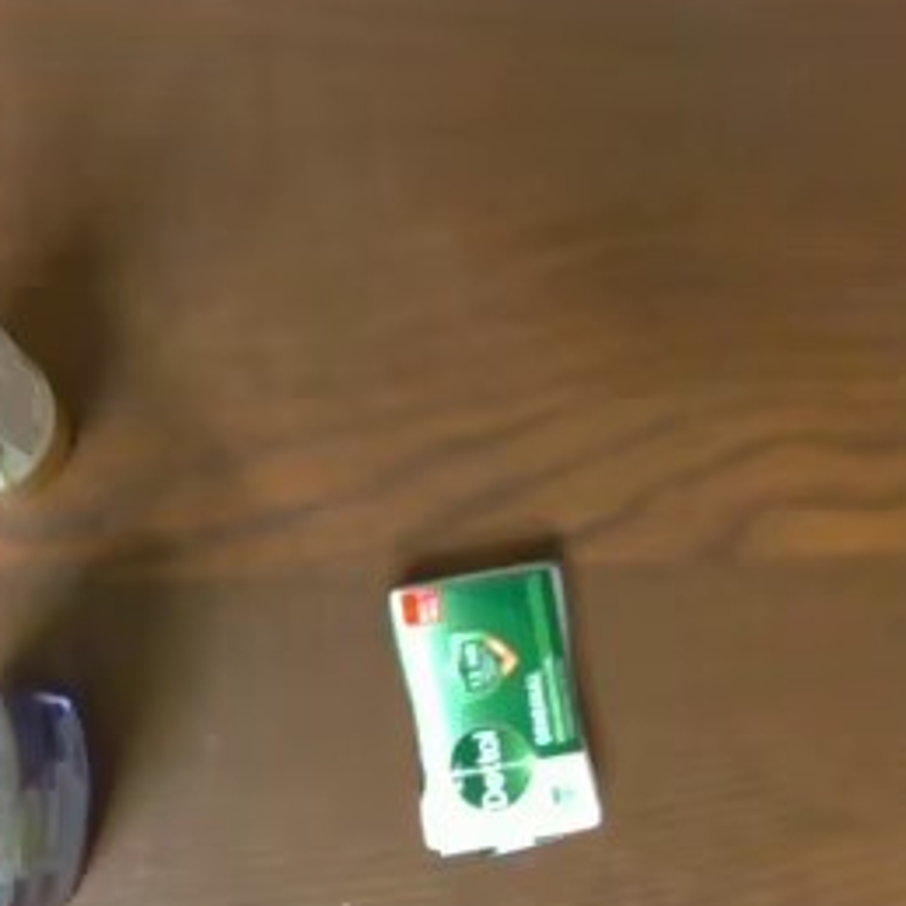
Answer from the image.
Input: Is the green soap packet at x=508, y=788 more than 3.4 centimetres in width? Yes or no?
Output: Yes
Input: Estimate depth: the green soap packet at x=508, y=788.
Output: 36.2 centimetres
